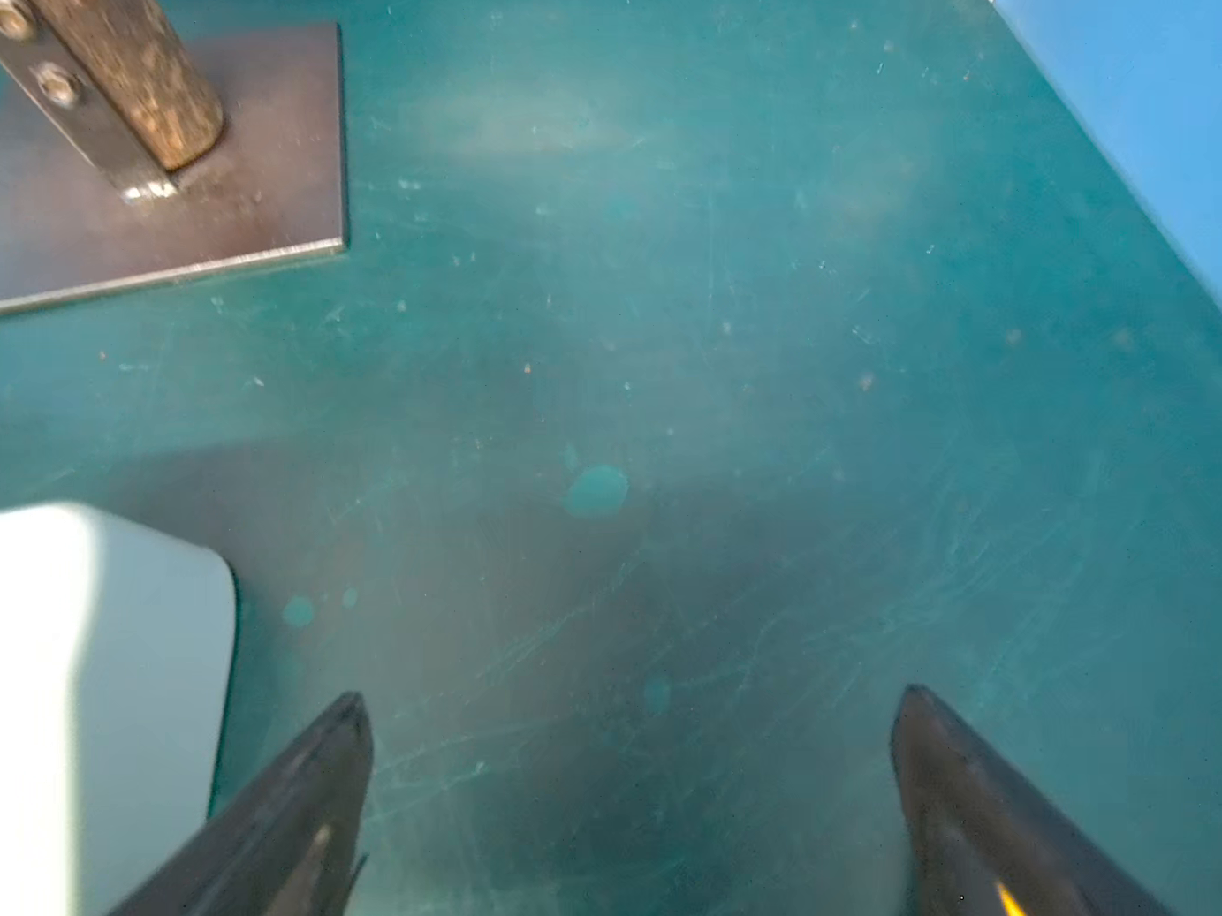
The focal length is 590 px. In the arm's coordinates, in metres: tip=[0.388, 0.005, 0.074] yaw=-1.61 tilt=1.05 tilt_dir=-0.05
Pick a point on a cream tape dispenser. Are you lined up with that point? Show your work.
Cream tape dispenser: pixel (91, 705)
Spot straight below the gripper: (612, 775)
Gap right in the image ≈ -0.099 m
Gap up in the image ≈ 0.007 m
Image right, in the arm's axes = (cos(yaw), sin(yaw)) = (cos(-1.61), sin(-1.61)) = (-0.039, -0.999)
Image up, in the arm's axes = (-sin(yaw), cos(yaw)) = (0.999, -0.039)
Move = gap right * image right + gap up * image up = -0.099 * (-0.039, -0.999) + 0.007 * (0.999, -0.039) = (0.011, 0.099) m
Goal = tip + move = (0.388, 0.005) + (0.011, 0.099) = (0.399, 0.104) m
Length of the move = sqrt(0.011^2 + 0.099^2) = 0.100 m
Lined up (within 0.02 m)? 0.100 >= 0.02, so no
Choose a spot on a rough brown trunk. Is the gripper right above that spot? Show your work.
Rough brown trunk: pixel (72, 17)
Spot straight below the gripper: (612, 775)
Gap right in the image ≈ -0.176 m
Gap up in the image ≈ 0.188 m
Image right, in the arm's axes = (cos(yaw), sin(yaw)) = (cos(-1.61), sin(-1.61)) = (-0.039, -0.999)
Image up, in the arm's axes = (-sin(yaw), cos(yaw)) = (0.999, -0.039)
Move = gap right * image right + gap up * image up = -0.176 * (-0.039, -0.999) + 0.188 * (0.999, -0.039) = (0.195, 0.168) m
Goal = tip + move = (0.388, 0.005) + (0.195, 0.168) = (0.583, 0.173) m
Length of the move = sqrt(0.195^2 + 0.168^2) = 0.257 m
Lined up (within 0.02 m)? 0.257 >= 0.02, so no
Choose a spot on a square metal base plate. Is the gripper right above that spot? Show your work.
Square metal base plate: pixel (211, 211)
Spot straight below the gripper: (612, 775)
Gap right in the image ≈ -0.160 m
Gap up in the image ≈ 0.176 m
Image right, in the arm's axes = (cos(yaw), sin(yaw)) = (cos(-1.61), sin(-1.61)) = (-0.039, -0.999)
Image up, in the arm's axes = (-sin(yaw), cos(yaw)) = (0.999, -0.039)
Move = gap right * image right + gap up * image up = -0.160 * (-0.039, -0.999) + 0.176 * (0.999, -0.039) = (0.182, 0.153) m
Goal = tip + move = (0.388, 0.005) + (0.182, 0.153) = (0.570, 0.158) m
Length of the move = sqrt(0.182^2 + 0.153^2) = 0.238 m
Lined up (within 0.02 m)? 0.238 >= 0.02, so no
